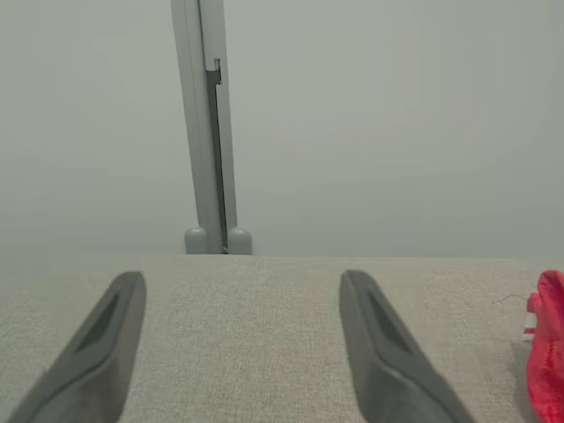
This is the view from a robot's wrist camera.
The spot at x=195, y=249 has a depth from the camera of 32.3 inches.
The spot at x=188, y=420 and the spot at x=25, y=331 sit about 6.4 inches from each other.
The distance from the camera to the spot at x=11, y=10 is 26.7 inches.
The distance from the camera to the spot at x=188, y=420 is 10.5 inches.
The distance between the lens and the spot at x=25, y=331 is 13.5 inches.
From the viewpoint of this photo, the spot at x=428, y=418 is 2.9 inches away.
